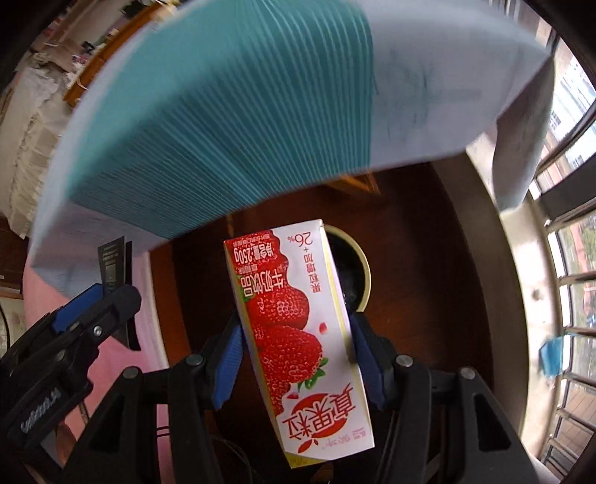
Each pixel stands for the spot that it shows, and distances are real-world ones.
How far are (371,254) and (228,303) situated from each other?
1.679 ft

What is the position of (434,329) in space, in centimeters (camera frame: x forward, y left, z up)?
(59.0, -41.7, -22.7)

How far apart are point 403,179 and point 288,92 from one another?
0.706 metres

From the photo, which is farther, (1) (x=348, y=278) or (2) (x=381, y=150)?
(1) (x=348, y=278)

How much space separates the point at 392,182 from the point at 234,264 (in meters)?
0.711

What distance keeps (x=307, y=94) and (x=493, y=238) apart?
0.511m

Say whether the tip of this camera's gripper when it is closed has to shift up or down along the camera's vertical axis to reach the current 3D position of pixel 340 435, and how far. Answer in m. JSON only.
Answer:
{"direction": "down", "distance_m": 0.053}

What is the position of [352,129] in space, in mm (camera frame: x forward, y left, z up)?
(119, -32, 75)

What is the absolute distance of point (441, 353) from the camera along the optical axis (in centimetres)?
57.0

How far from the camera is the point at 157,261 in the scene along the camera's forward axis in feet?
2.035

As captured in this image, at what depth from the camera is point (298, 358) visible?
98mm

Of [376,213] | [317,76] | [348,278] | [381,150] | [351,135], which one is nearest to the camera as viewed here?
[317,76]

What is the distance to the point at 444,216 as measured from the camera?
61.3 cm

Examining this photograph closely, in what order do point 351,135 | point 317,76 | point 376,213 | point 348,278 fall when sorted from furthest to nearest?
point 376,213, point 348,278, point 351,135, point 317,76

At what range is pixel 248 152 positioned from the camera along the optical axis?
0.122 m

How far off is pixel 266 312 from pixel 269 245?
33mm

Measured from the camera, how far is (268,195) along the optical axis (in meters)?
0.178

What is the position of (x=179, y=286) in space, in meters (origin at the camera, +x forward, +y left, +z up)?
(0.711, 0.417, -0.107)

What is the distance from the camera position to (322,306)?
0.346 ft

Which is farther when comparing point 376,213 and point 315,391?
point 376,213

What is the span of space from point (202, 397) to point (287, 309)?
5.6 cm

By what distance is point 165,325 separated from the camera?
0.558 meters

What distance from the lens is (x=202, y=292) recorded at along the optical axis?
790mm

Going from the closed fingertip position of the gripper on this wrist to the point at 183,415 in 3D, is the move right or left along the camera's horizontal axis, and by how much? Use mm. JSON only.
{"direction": "left", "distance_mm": 34}

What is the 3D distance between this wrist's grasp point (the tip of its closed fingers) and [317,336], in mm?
29

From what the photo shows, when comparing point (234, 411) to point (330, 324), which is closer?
point (330, 324)

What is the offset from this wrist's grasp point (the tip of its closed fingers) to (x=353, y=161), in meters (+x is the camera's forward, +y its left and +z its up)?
(0.026, -0.039, 0.106)
